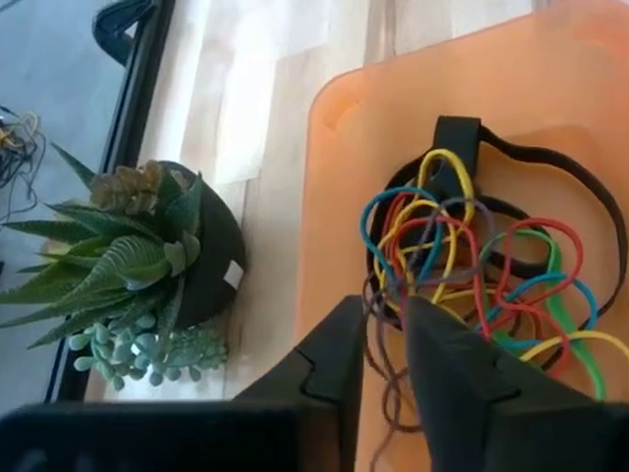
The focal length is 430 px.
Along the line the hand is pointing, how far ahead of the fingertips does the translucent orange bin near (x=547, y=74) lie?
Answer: 88 millimeters
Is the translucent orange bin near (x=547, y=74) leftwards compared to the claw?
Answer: no
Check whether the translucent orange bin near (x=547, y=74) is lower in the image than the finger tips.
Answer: no
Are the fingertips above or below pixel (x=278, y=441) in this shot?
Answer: above
